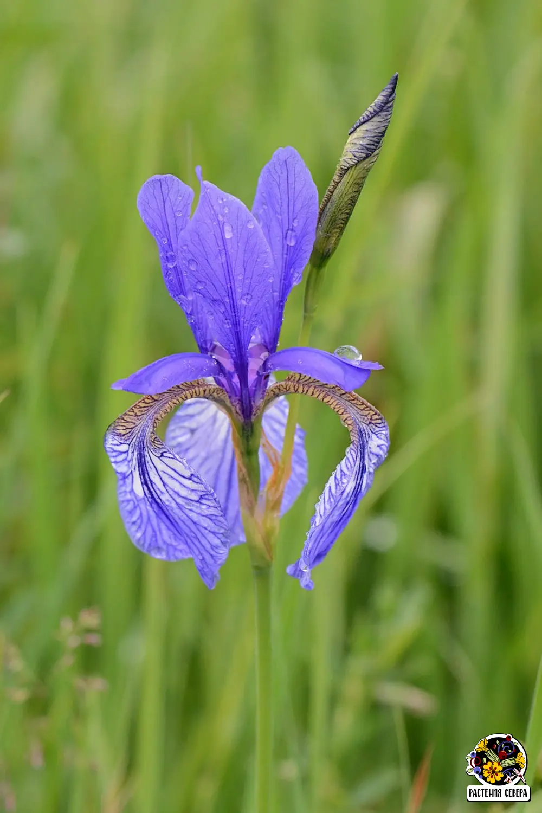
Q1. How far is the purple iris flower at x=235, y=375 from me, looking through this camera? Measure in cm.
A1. about 25.2 cm

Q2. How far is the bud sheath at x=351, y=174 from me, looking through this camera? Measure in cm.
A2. about 23.8 cm

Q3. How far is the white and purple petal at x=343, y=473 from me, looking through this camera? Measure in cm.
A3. about 24.2 cm

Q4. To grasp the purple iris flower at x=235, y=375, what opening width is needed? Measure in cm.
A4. about 4.8 cm

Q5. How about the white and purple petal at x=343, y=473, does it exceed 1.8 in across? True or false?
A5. false

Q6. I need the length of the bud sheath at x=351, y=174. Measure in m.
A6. about 0.037 m

